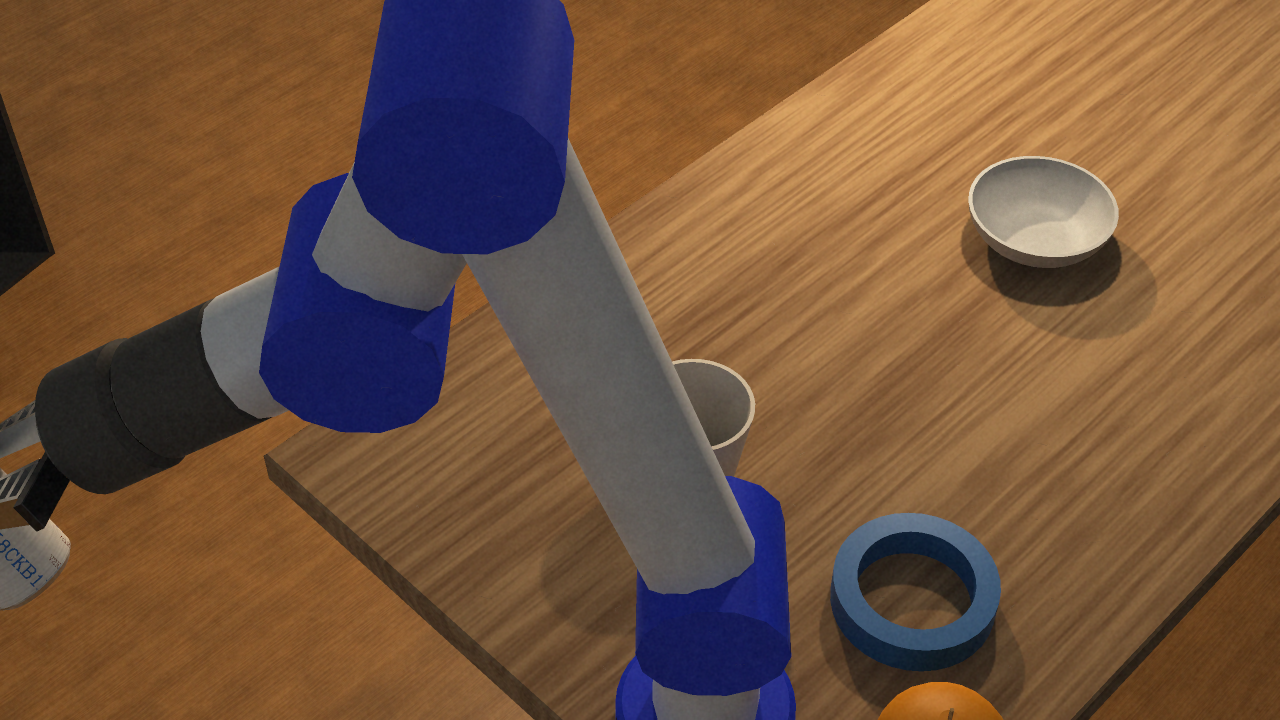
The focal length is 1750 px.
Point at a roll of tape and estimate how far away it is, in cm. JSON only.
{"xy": [898, 638], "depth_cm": 109.2}
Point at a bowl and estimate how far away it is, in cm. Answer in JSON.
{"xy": [1042, 211], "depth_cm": 138.4}
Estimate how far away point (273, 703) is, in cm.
192.5
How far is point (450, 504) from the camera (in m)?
1.19
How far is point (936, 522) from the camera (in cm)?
115.3
